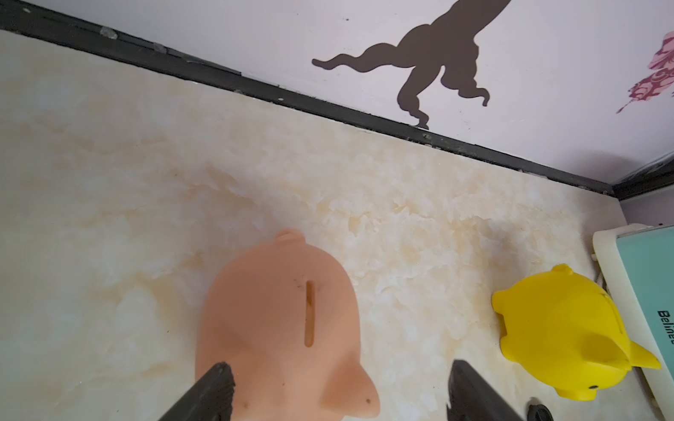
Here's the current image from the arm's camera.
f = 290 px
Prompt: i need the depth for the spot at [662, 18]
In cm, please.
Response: 31.4

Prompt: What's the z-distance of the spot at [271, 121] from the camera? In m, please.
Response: 0.299

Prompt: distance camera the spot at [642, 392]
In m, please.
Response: 0.422

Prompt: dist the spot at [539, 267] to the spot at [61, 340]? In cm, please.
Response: 52.2

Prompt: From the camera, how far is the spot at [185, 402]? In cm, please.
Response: 7.4

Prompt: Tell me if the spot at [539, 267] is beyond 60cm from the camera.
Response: no

